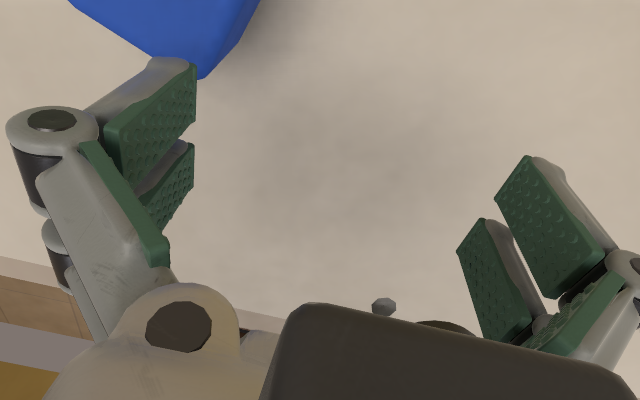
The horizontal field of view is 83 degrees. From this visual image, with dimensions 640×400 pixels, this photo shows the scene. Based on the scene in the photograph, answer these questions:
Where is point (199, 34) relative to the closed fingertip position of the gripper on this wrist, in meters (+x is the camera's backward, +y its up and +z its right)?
(-0.001, 0.051, -0.055)

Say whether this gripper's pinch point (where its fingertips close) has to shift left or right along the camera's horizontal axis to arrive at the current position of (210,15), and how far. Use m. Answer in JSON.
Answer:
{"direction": "left", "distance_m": 0.049}

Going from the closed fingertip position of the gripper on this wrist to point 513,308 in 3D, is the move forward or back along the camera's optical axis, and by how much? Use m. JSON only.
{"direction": "back", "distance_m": 0.023}

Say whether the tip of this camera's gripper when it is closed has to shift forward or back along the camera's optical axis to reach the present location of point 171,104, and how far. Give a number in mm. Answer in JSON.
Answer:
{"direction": "back", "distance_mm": 33}

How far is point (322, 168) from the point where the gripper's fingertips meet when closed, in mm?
106

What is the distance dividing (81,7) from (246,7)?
0.06m

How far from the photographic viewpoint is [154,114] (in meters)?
0.09

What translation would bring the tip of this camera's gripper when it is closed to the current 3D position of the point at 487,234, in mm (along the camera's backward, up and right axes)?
(0, -24, 53)

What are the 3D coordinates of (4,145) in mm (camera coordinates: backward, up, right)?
(-253, 38, -220)

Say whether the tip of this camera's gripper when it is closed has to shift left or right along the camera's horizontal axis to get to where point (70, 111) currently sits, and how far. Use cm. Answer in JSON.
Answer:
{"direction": "left", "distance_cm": 6.4}

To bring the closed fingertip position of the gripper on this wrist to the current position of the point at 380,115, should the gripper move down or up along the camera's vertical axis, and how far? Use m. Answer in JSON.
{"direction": "up", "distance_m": 0.039}

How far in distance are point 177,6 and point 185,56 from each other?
0.058 ft

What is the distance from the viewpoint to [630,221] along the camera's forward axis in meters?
0.24

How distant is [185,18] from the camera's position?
5.22 inches

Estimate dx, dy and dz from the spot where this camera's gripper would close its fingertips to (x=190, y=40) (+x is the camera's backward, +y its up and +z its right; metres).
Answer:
(-0.002, 0.050, -0.059)

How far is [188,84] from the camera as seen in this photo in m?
0.11

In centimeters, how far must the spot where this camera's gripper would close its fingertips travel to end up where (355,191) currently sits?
11.6

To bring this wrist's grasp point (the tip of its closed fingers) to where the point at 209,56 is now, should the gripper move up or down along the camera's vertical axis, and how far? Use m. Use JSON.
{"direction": "up", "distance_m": 0.046}

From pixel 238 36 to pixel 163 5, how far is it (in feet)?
0.15

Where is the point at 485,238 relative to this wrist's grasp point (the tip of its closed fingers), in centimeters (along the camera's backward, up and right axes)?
(0.0, -2.5, 5.2)
